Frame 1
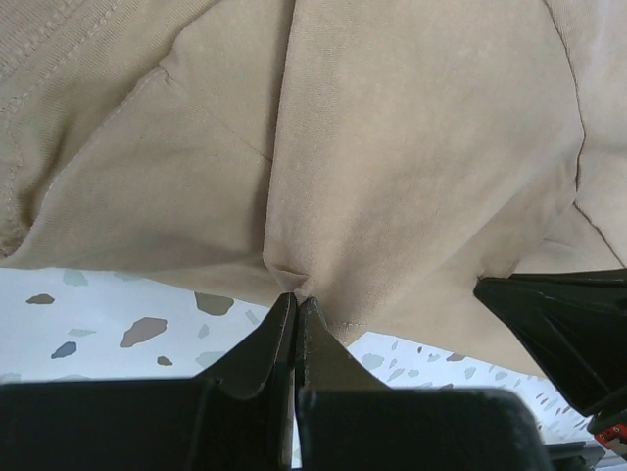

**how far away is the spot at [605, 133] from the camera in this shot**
237mm

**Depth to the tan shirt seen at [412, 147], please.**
179mm

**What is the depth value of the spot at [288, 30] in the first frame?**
137mm

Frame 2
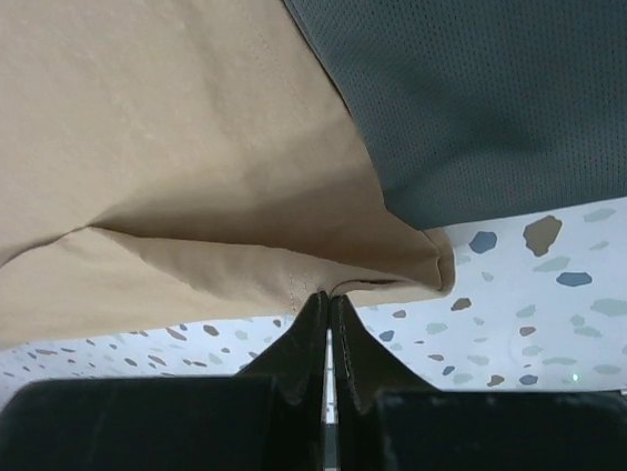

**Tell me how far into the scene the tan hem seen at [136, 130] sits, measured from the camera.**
201mm

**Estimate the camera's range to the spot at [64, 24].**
169mm

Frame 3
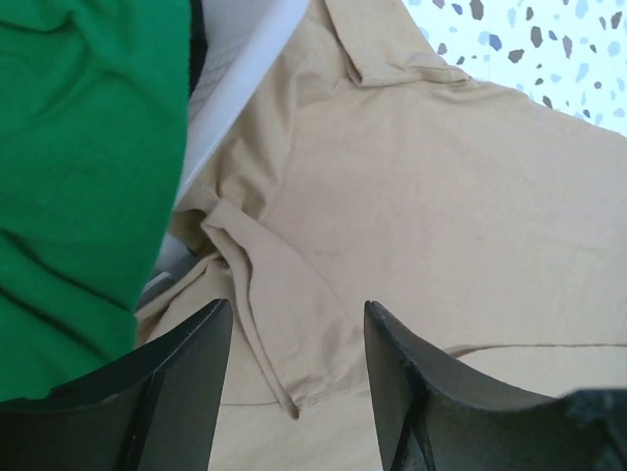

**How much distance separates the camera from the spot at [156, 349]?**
96mm

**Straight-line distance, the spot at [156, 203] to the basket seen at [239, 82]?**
67mm

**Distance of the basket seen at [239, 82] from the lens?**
174mm

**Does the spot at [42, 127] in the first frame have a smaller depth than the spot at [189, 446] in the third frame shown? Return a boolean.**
False

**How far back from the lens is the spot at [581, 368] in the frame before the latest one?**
264mm

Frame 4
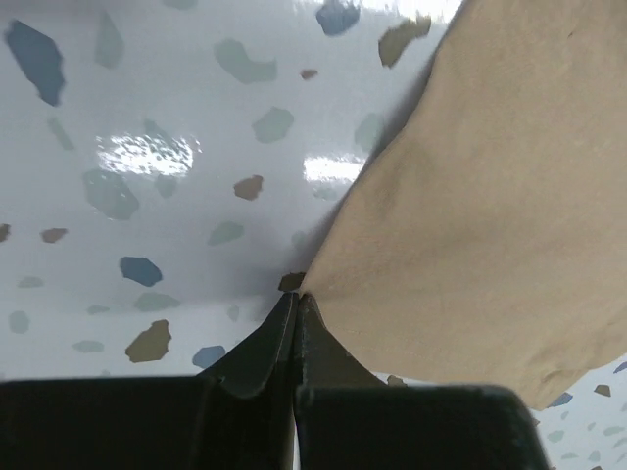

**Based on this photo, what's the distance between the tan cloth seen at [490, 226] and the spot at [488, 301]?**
41mm

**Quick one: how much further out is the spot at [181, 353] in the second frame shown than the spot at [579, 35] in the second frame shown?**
282mm

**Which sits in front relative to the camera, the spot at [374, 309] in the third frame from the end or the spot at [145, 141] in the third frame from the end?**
The spot at [145, 141] in the third frame from the end

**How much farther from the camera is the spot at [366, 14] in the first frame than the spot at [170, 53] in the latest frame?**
28mm

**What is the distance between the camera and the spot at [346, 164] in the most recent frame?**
139mm

